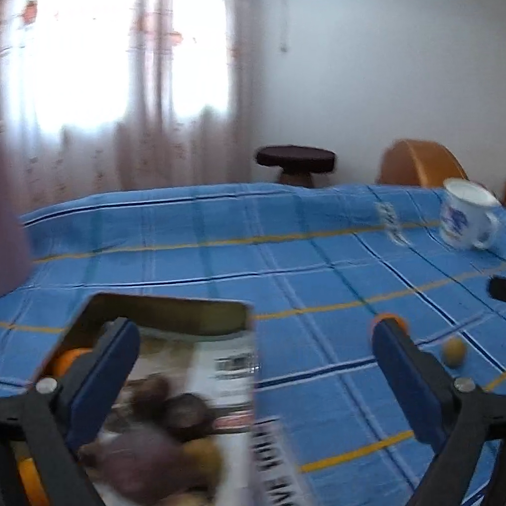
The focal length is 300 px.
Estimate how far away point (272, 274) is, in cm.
36.5
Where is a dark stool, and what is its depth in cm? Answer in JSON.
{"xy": [300, 163], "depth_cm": 206.5}
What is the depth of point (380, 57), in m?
2.012
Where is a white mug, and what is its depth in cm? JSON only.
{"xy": [468, 223], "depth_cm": 40.9}
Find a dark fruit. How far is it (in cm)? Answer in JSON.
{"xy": [151, 394], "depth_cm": 17.0}
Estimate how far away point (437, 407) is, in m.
0.060
